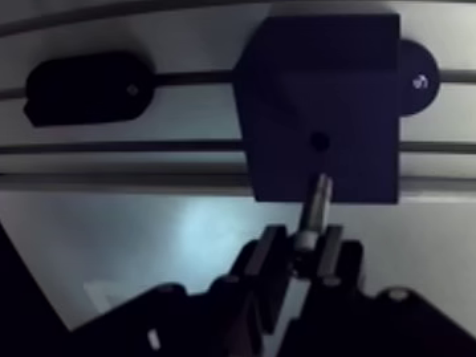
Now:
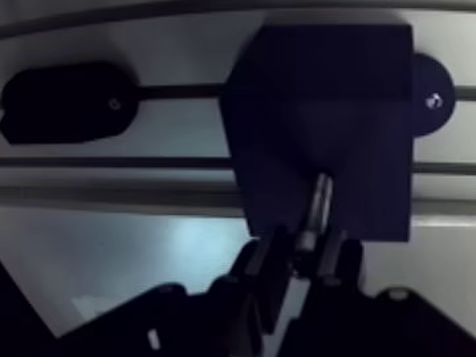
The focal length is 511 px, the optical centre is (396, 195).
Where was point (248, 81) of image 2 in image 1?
[256, 59]
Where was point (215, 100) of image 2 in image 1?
[228, 86]
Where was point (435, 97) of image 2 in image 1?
[422, 78]
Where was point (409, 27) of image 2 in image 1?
[397, 16]
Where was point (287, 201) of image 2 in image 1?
[289, 166]
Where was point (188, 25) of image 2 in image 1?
[202, 17]
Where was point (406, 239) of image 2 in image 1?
[396, 202]
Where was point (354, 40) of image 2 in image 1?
[349, 27]
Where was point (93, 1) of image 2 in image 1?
out of view
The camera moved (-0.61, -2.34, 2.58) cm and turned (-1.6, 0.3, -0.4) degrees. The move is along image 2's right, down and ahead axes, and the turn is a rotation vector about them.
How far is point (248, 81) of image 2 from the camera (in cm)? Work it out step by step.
Match in image 1: (256, 59)
Lens distortion: too large to triangulate
Estimated depth ≈ 19.3 cm
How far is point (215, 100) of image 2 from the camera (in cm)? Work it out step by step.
Match in image 1: (228, 86)
Lens distortion: too large to triangulate
Estimated depth ≈ 26.3 cm
